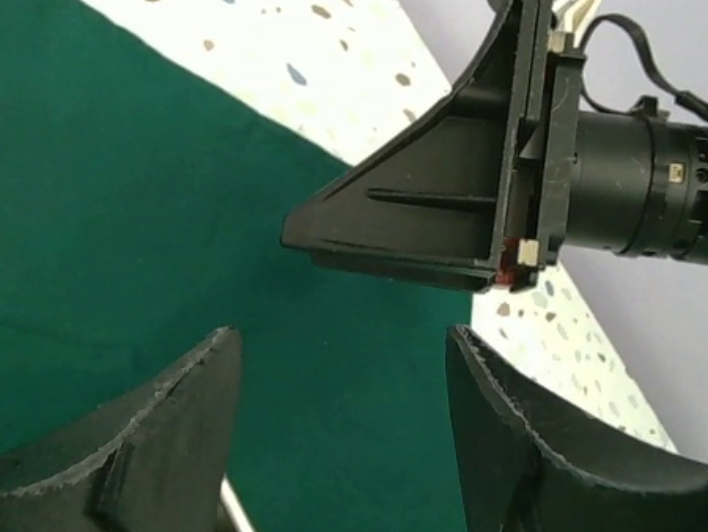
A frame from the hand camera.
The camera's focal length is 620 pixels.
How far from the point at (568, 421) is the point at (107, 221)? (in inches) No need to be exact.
11 inches
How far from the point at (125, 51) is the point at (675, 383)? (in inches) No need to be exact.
22 inches
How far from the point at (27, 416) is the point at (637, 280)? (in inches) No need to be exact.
20 inches
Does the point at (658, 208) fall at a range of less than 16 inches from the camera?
yes
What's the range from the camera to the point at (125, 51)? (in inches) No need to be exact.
14 inches
